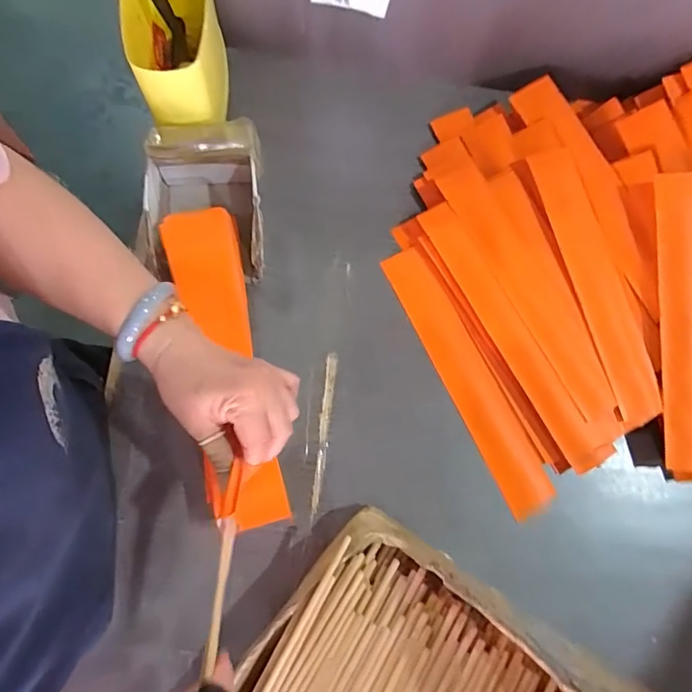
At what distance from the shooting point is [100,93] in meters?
1.294

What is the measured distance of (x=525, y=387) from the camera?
45.6cm

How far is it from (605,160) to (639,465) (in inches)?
12.24

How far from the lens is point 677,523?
1.487 feet

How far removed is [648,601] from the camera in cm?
42.8

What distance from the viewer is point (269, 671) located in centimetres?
35.4

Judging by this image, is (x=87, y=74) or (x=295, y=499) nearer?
(x=295, y=499)

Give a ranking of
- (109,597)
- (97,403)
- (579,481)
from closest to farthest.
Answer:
1. (109,597)
2. (97,403)
3. (579,481)

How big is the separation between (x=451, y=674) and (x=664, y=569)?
242 mm

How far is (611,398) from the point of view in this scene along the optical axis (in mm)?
440

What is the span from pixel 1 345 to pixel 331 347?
28.0 cm

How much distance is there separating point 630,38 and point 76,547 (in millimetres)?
650

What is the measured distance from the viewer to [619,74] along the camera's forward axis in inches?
19.89

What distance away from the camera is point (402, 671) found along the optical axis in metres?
0.351

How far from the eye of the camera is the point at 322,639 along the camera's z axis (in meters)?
0.361

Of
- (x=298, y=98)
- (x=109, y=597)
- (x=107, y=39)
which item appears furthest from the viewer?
(x=107, y=39)

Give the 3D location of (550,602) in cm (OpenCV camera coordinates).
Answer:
(18.3, 23.0, 41.5)

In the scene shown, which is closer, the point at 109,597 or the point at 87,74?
the point at 109,597

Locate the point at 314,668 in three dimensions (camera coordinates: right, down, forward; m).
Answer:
(-0.024, 0.248, 0.356)

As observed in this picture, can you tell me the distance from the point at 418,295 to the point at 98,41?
1313 millimetres

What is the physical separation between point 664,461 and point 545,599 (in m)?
0.170

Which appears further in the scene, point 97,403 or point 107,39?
point 107,39

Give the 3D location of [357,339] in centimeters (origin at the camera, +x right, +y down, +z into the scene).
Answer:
(1.2, -0.7, 47.3)
